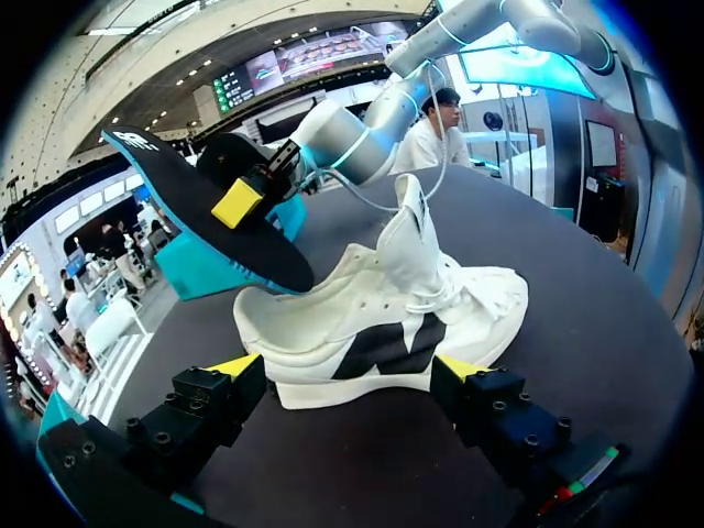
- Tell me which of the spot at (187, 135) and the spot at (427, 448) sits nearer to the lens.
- It's the spot at (427, 448).
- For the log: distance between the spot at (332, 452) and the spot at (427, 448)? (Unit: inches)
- Straight line: 3.2 inches.
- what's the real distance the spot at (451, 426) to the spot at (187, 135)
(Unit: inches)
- Straight line: 316.2 inches.
